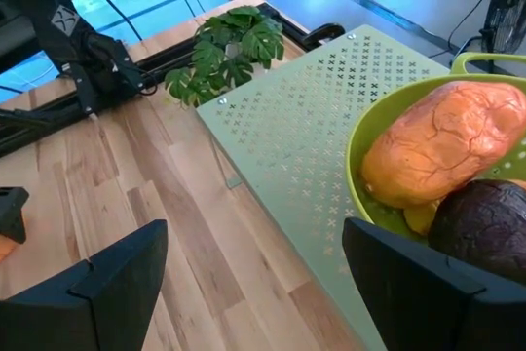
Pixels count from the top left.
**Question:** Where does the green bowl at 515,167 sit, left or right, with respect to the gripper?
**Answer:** For the green bowl at 515,167, it's right.

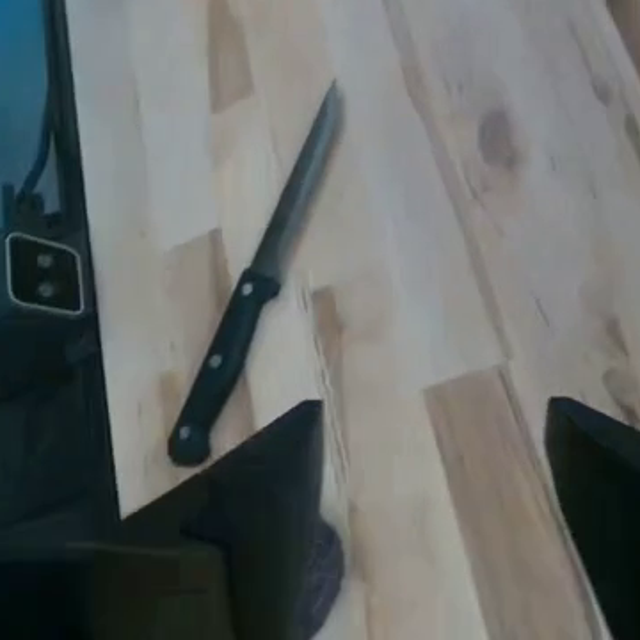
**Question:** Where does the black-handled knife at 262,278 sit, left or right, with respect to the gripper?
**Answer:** For the black-handled knife at 262,278, it's left.

